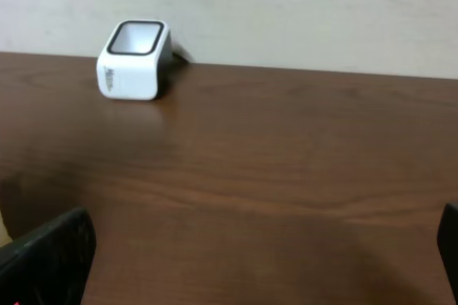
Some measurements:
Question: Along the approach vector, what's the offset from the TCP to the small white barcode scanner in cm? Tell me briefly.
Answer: 39.4 centimeters.

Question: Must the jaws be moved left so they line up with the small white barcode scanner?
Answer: Yes.

